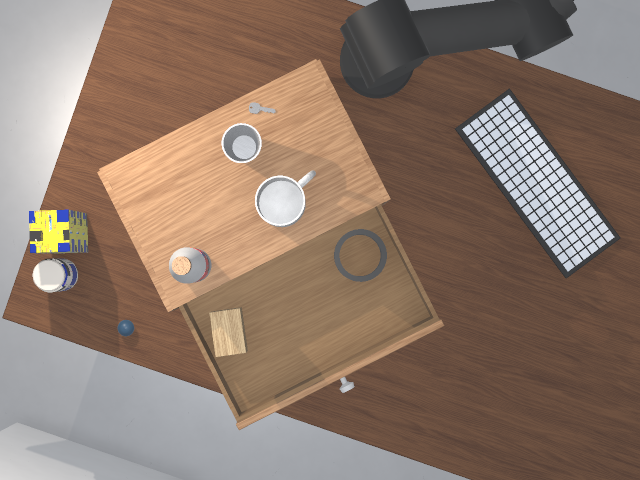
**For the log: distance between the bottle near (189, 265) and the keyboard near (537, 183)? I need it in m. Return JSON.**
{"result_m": 0.78}

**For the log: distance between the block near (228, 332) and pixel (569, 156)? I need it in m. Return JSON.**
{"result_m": 0.75}

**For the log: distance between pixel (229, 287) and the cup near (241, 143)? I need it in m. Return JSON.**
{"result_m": 0.28}

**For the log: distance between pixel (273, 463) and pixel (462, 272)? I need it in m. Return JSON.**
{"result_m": 0.85}

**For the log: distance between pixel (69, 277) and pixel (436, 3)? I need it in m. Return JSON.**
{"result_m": 1.20}

